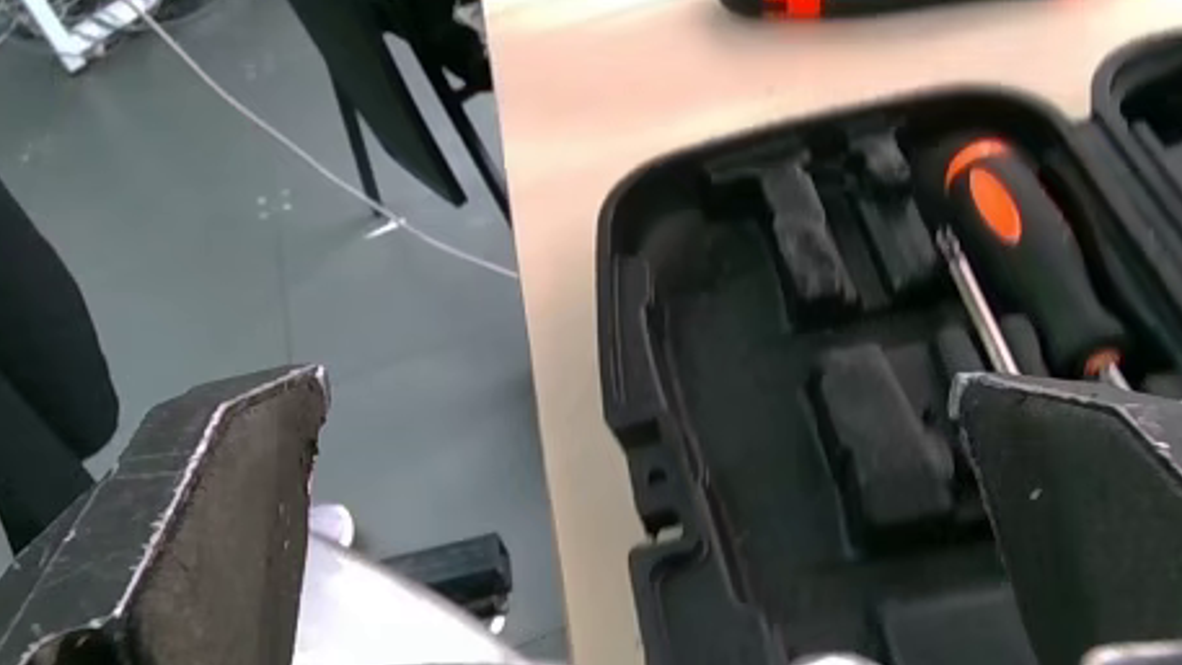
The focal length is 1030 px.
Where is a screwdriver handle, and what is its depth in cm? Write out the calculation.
Location: (1010, 226)
Edge pixels: (992, 285), (1071, 232)
Span in the image = sqrt((1071 - 992)^2 + (285 - 232)^2) = 95 px
Real span ≈ 2.5 cm
Depth = focal length * real span / span in the image = 1030 * 2.5 / 95 = 27.1 cm
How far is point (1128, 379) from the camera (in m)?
0.246
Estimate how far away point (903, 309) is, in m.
0.287
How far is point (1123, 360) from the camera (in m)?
0.247
